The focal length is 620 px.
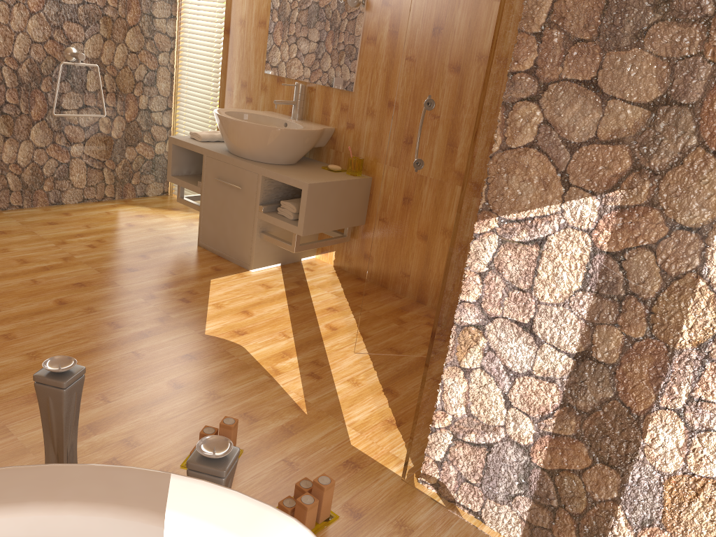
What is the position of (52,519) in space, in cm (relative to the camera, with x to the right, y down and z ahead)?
(-34, 28, 69)

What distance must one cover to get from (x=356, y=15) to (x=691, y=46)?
2286mm

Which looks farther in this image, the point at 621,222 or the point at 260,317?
the point at 260,317

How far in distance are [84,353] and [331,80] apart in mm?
1939

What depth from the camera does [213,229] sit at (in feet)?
11.4

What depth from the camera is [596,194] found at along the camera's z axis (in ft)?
4.52

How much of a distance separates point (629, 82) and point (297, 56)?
2540 millimetres

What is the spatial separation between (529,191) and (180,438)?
1.28 metres

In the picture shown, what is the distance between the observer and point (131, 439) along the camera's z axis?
1887 mm

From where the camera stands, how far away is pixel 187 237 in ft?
12.2

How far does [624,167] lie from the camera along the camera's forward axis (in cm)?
133

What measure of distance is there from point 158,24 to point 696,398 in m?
3.85

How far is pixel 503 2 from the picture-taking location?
4.73ft

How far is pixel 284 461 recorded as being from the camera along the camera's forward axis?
74.6 inches

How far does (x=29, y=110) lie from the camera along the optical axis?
141 inches

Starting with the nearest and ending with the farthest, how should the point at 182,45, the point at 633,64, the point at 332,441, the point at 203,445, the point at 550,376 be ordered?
1. the point at 203,445
2. the point at 633,64
3. the point at 550,376
4. the point at 332,441
5. the point at 182,45

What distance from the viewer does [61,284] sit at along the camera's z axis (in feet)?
9.34

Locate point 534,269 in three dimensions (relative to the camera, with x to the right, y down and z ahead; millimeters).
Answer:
(428, 3, 1503)

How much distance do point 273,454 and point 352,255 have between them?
1.75 m

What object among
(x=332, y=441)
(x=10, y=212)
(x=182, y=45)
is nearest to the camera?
(x=332, y=441)

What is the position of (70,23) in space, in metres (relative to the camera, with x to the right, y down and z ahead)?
(-1.67, -1.42, 3.60)

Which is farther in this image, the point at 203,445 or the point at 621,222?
the point at 621,222
